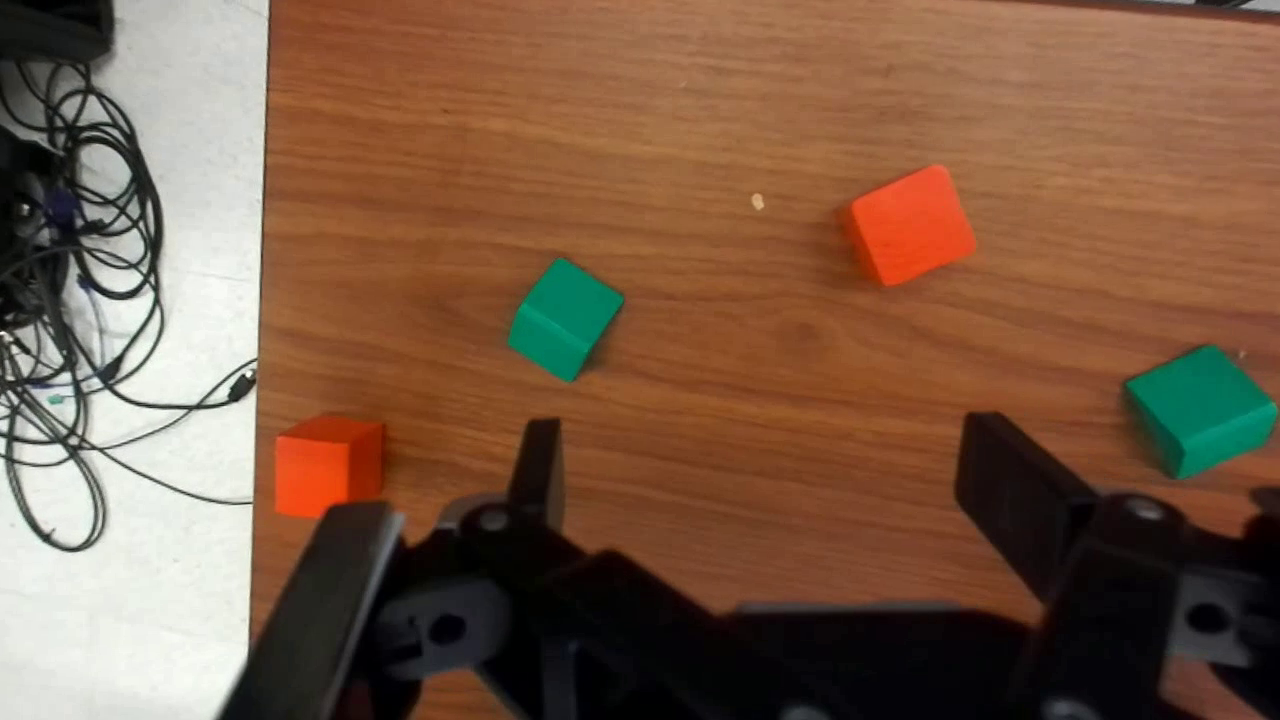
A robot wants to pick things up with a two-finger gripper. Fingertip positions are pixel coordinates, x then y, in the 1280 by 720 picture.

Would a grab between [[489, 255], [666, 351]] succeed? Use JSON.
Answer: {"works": true}

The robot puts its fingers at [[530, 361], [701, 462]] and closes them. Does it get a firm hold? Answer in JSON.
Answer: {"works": false, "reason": "finger_hits_object"}

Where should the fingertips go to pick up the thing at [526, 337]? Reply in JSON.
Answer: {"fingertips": [[508, 281], [626, 357]]}

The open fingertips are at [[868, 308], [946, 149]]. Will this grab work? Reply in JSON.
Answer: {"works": true}

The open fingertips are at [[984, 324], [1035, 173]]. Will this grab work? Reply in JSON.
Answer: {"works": false, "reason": "misses"}

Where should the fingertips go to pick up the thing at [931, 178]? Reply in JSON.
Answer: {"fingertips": [[821, 262], [973, 192]]}

